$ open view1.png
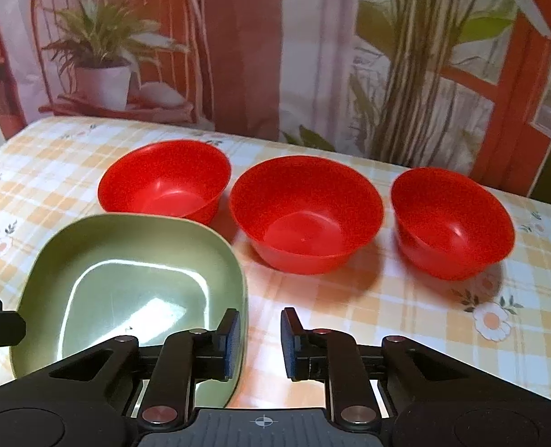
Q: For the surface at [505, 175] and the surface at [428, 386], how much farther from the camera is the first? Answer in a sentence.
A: The surface at [505, 175] sits deeper in the scene than the surface at [428, 386], by 12.8 inches.
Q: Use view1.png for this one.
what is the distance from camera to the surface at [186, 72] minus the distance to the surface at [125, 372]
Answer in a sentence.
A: The depth gap between the surface at [125, 372] and the farther surface at [186, 72] is 15.6 inches.
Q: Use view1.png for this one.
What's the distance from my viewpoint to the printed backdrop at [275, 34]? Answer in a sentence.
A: The printed backdrop at [275, 34] has a depth from the camera of 15.2 inches.
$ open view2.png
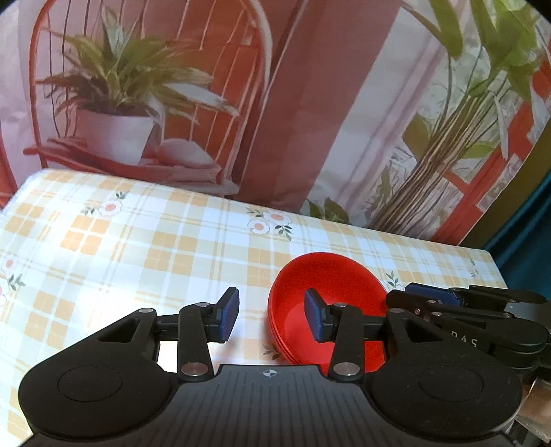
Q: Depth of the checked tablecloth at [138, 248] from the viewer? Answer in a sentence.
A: In camera coordinates, the checked tablecloth at [138, 248] has a depth of 8.8 inches.
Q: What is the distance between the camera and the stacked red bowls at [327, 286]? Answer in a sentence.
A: Seen from the camera, the stacked red bowls at [327, 286] lie at a depth of 8.2 inches.
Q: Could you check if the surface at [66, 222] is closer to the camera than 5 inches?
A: no
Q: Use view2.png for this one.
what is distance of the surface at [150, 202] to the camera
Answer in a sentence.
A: The distance between the lens and the surface at [150, 202] is 10.6 inches.
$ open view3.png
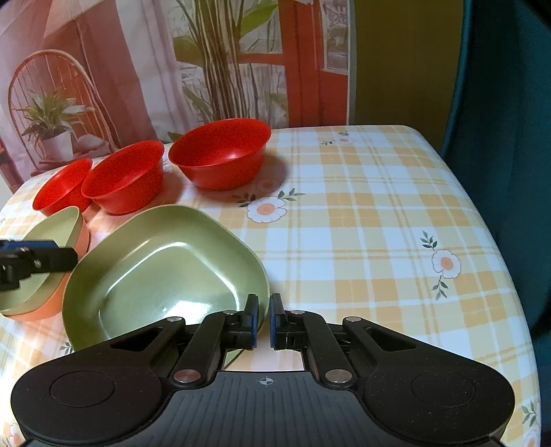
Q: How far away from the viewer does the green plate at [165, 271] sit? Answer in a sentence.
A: The camera sees the green plate at [165, 271] at a depth of 7.7 inches.
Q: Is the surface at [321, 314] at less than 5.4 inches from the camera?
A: no
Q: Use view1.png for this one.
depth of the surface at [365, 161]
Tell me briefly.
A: The surface at [365, 161] is at a depth of 15.5 inches.
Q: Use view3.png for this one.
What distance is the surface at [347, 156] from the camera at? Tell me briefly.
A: The depth of the surface at [347, 156] is 11.9 inches.
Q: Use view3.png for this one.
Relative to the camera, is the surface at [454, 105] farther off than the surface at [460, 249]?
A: yes
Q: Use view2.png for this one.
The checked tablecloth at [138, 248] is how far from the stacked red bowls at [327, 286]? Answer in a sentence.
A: A straight line from the stacked red bowls at [327, 286] to the checked tablecloth at [138, 248] would be 7.0 inches long.
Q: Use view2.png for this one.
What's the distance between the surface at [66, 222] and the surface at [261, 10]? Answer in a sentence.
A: The vector from the surface at [66, 222] to the surface at [261, 10] has a length of 12.1 inches.
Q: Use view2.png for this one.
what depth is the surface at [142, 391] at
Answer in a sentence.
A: Looking through the camera, the surface at [142, 391] is about 1.8 inches away.
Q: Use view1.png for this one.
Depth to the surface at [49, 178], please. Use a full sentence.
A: The distance from the camera to the surface at [49, 178] comes out to 14.0 inches.
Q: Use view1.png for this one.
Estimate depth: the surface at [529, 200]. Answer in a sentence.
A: Along the camera's viewing axis, the surface at [529, 200] is 14.1 inches out.
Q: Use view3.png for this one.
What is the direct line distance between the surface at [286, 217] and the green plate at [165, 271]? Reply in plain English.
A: Straight-line distance, the surface at [286, 217] to the green plate at [165, 271]: 4.7 inches.
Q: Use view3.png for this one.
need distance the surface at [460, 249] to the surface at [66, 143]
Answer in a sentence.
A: The estimated distance from the surface at [66, 143] to the surface at [460, 249] is 31.8 inches.
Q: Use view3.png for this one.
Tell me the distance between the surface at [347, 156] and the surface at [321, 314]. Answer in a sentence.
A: The direct distance between the surface at [347, 156] and the surface at [321, 314] works out to 8.3 inches.
